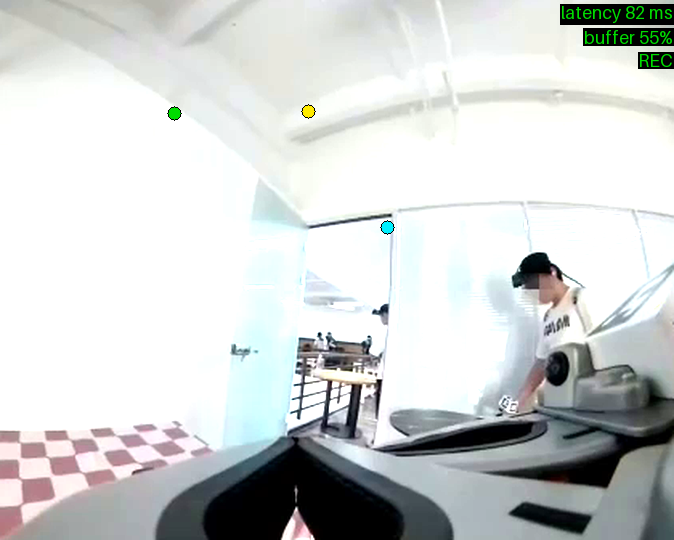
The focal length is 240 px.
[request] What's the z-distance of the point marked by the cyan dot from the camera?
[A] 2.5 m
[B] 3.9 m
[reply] [A]
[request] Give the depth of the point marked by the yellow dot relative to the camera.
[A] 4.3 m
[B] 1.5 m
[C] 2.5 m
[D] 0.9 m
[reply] [C]
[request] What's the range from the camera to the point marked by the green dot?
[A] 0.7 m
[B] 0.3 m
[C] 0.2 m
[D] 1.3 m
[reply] [D]
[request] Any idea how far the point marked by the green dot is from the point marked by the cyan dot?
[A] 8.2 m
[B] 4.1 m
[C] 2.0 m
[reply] [C]
